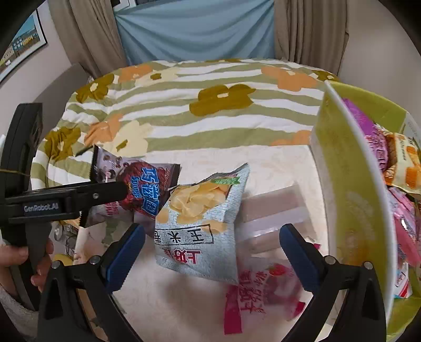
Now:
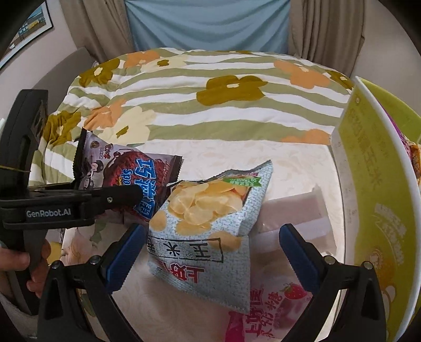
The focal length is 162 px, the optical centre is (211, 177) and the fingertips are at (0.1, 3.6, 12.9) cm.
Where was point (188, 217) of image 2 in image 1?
[185, 211]
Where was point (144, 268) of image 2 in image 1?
[151, 260]
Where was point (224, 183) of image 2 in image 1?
[211, 184]
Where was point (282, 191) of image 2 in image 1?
[265, 188]
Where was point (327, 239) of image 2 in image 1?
[306, 225]
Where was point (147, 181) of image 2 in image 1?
[151, 185]
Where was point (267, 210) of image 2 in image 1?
[250, 204]
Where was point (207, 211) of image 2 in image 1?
[199, 206]
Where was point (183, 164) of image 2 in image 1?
[181, 171]
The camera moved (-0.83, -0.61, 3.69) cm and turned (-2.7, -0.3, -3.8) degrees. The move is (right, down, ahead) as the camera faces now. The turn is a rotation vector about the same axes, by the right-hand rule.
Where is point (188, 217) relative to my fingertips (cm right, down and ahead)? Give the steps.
Match in image 1: (185, 211)
Lens distortion: small
Without the rotation = (185, 211) rotated by (2.7, 0.3, 3.8) degrees = (184, 201)
Shift in y = 201 - 217 = -16 px
Pixels from centre = 201 - 177 = 24 px
Depth = (focal length · move down - pixels from centre · move ahead) / shift = (162 · (-0.61) - 24 · 3.69) / (-16) = (-98.82 - 88.56) / (-16) = -187.38 / (-16) = 11.7 cm
Right of the camera = (x - centre x) · depth / focal length = (188 - 211) · 11.7 / 162 = -1.7 cm
Down from the camera = (y - centre y) · depth / focal length = (217 - 177) · 11.7 / 162 = 2.9 cm
Offset = (right, down, depth) - fingertips = (-1.7, 2.9, 11.7) - (0.1, 3.6, 12.9) = (-1.8, -0.7, -1.2) cm
Is that point where the fingertips would close? maybe
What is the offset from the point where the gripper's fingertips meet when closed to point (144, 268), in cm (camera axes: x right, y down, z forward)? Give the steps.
Match in image 1: (151, 260)
Lens distortion: too large to triangulate
Depth by eye ≈ 14.8 cm
Right of the camera ≈ -7.5 cm
Down from the camera ≈ 10.2 cm
Offset = (right, down, depth) - fingertips = (-7.5, 10.2, 14.8) - (0.1, 3.6, 12.9) = (-7.6, 6.6, 1.9) cm
Is that point where the fingertips would close? no
